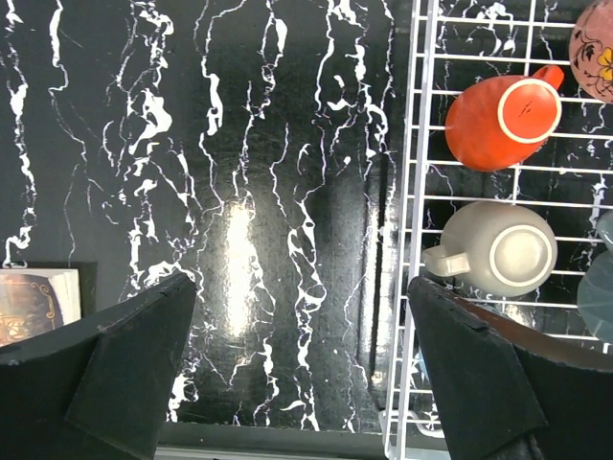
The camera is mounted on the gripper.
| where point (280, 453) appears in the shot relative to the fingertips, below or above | Below |
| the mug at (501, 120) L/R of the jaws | Right |
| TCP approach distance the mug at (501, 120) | 0.12 m |
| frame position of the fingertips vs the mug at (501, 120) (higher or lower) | Lower |
